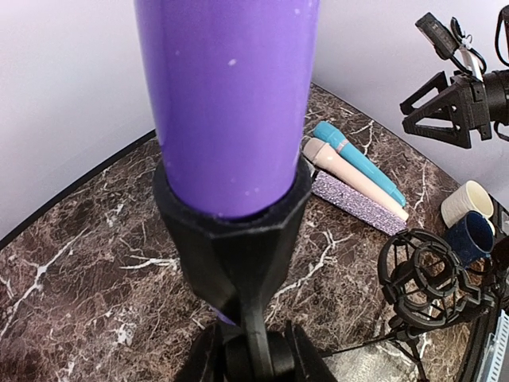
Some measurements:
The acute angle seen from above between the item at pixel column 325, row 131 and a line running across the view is 43 degrees.
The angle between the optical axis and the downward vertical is 37 degrees.
